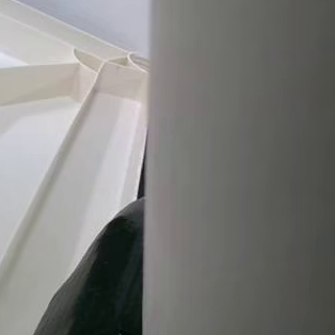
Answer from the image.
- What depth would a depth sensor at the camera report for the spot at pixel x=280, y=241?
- The scene depth at the spot at pixel x=280, y=241 is 5.6 cm.
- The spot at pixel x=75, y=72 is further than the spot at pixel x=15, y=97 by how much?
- The front-to-back separation from the spot at pixel x=15, y=97 back to the spot at pixel x=75, y=72 is 7.0 cm.
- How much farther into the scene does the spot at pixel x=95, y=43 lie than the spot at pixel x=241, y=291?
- Seen from the camera, the spot at pixel x=95, y=43 lies further off than the spot at pixel x=241, y=291 by about 41.6 cm.
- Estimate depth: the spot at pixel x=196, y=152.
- Along the camera's viewing axis, the spot at pixel x=196, y=152 is 6.2 cm out.
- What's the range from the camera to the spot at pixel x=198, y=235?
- The distance from the camera to the spot at pixel x=198, y=235 is 6.3 cm.
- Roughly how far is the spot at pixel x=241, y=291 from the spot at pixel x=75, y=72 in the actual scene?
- The 3D distance between the spot at pixel x=241, y=291 and the spot at pixel x=75, y=72 comes to 35.7 cm.
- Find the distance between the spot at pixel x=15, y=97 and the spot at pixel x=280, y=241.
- Taking depth into account, the spot at pixel x=15, y=97 and the spot at pixel x=280, y=241 are 29.7 cm apart.
